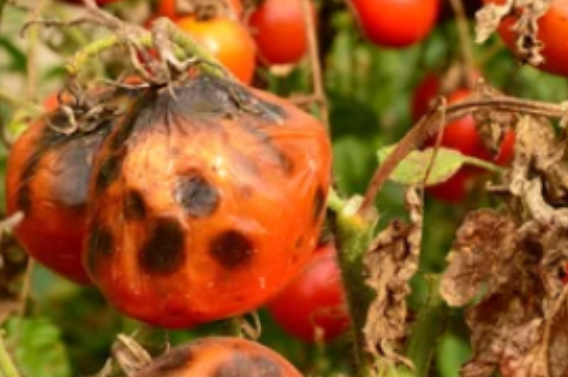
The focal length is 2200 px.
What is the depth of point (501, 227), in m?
0.60
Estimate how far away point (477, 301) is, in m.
0.61
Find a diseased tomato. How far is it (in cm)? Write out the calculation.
Pixel: (206, 202)
Opposite edges: (111, 301), (295, 106)
Span in the image = sqrt((295 - 111)^2 + (301 - 106)^2) = 268 px
True span: about 6.9 cm
Depth = focal length * true span / span in the image = 2200 * 6.9 / 268 = 56.6 cm
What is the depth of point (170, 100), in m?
0.56
